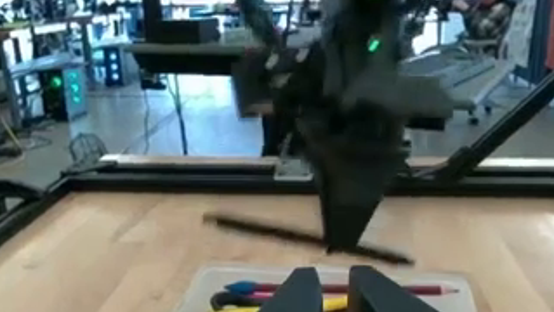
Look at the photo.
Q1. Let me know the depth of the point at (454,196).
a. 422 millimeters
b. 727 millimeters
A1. b

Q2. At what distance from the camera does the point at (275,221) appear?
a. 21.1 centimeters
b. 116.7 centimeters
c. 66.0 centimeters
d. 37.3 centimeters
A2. c

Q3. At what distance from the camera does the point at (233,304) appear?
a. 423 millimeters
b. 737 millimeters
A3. a

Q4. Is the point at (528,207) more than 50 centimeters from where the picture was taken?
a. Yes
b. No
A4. a

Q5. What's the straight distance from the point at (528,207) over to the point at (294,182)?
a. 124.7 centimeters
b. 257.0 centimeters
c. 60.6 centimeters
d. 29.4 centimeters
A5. d

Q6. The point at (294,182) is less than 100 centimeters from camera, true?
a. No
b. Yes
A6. b

